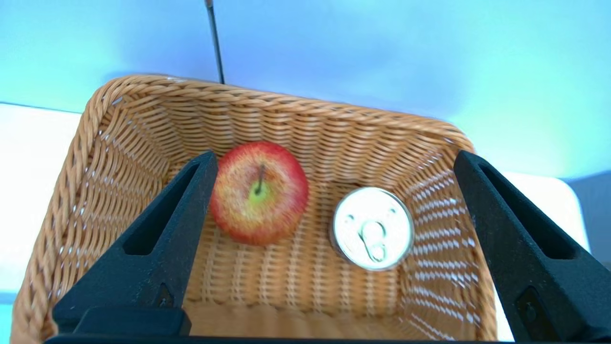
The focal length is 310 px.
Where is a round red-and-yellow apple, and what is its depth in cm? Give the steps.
Pixel: (259, 192)
Opposite edges: (249, 244), (271, 142)
Span in the image = sqrt((271 - 249)^2 + (244 - 142)^2) = 104 px
True span ≈ 7.4 cm
Depth = focal length * true span / span in the image = 310 * 7.4 / 104 = 22.1 cm
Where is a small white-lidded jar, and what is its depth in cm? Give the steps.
Pixel: (372, 223)
Opposite edges: (335, 210), (410, 247)
Span in the image = sqrt((410 - 335)^2 + (247 - 210)^2) = 84 px
True span ≈ 6.8 cm
Depth = focal length * true span / span in the image = 310 * 6.8 / 84 = 25.1 cm
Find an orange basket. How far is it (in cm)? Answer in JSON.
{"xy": [280, 289], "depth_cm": 26.8}
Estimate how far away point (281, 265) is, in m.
0.274
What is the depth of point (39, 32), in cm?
19.6
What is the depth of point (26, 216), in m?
0.259
